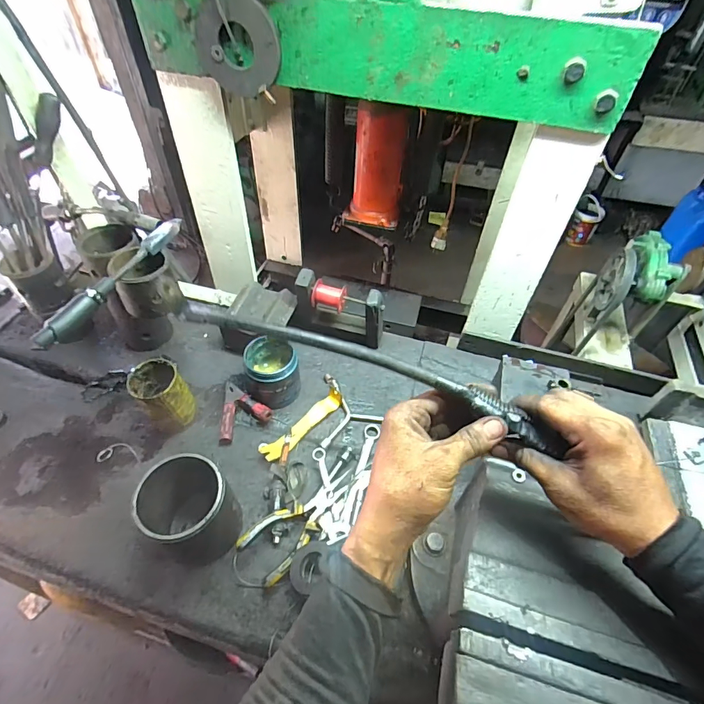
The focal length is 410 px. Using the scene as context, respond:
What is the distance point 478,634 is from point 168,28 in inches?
35.56

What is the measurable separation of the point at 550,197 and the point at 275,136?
724 millimetres

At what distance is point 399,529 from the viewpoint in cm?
29.6

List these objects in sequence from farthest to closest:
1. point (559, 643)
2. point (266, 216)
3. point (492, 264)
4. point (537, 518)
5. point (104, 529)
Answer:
point (266, 216) → point (492, 264) → point (104, 529) → point (537, 518) → point (559, 643)

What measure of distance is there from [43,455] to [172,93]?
678 mm

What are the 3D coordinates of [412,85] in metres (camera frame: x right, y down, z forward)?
(0.093, -0.406, 0.617)

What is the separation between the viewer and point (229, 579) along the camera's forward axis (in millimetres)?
557

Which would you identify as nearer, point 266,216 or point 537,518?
point 537,518

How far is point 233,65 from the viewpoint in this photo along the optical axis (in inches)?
26.15

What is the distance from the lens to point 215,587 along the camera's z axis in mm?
552

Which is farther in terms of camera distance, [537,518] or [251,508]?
[251,508]

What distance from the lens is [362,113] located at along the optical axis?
2.607 ft

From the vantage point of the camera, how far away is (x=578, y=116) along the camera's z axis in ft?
1.935

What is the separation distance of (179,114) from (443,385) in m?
0.776

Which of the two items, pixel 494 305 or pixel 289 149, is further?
pixel 289 149

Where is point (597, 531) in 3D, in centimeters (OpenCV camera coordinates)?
(17.4, 12.8, 28.8)

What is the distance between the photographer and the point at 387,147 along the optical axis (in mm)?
840

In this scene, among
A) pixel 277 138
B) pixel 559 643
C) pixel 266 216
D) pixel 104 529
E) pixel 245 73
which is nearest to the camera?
pixel 559 643

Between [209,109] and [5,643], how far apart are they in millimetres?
1554

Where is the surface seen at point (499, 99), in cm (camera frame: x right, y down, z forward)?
(21.8, -37.5, 60.1)

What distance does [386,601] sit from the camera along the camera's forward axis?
29.1cm

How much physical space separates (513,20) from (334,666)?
73.6 centimetres

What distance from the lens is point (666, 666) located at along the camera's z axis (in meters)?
0.290
